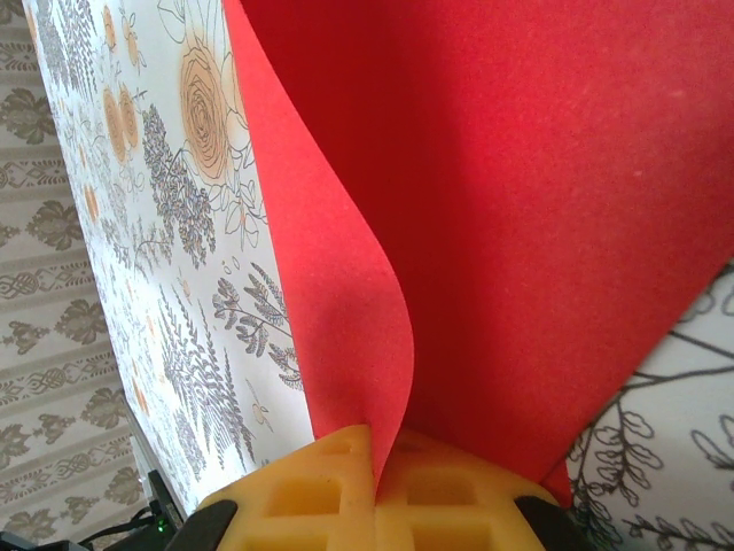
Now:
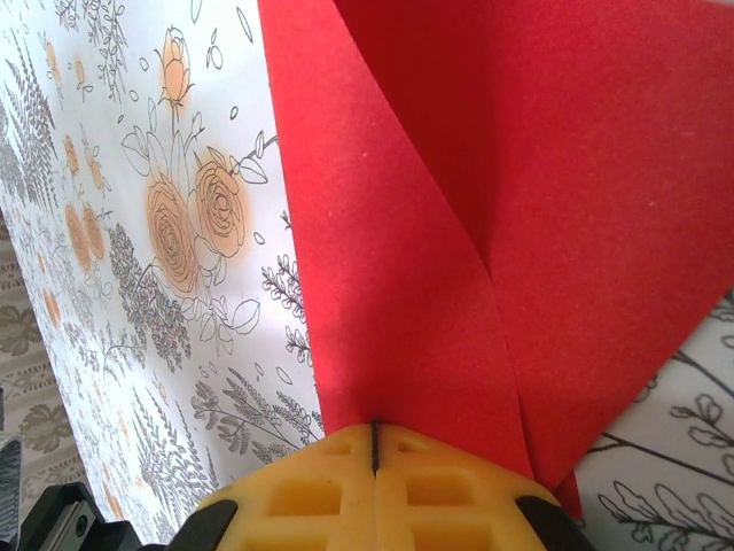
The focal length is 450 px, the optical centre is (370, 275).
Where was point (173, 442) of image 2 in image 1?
[194, 341]
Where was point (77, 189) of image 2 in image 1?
[114, 69]
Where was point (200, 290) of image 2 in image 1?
[228, 175]
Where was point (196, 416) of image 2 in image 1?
[216, 315]
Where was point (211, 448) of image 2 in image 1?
[229, 349]
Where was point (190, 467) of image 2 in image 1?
[208, 367]
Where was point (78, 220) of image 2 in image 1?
[115, 105]
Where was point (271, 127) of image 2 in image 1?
out of view
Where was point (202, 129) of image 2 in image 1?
out of view
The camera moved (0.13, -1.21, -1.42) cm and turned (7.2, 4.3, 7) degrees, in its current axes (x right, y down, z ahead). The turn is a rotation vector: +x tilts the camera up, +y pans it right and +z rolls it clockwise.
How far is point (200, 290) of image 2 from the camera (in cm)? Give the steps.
In image 1: (228, 175)
Lens distortion: small
Corrected for the turn = (228, 175) rotated by (-7.2, -4.3, -7) degrees = (185, 251)
Shift in y = 251 - 290 = -39 px
Pixels from centre = 251 - 275 = -24 px
Depth = (focal length · move down - pixels from centre · move ahead) / shift = (450 · (-1.21) - (-24) · (-1.42)) / (-39) = (-544.5 - 34.08) / (-39) = -578.58 / (-39) = 14.8 cm
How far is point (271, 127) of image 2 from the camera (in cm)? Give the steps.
In image 1: out of view, so can't triangulate
Estimated depth ≈ 9.6 cm
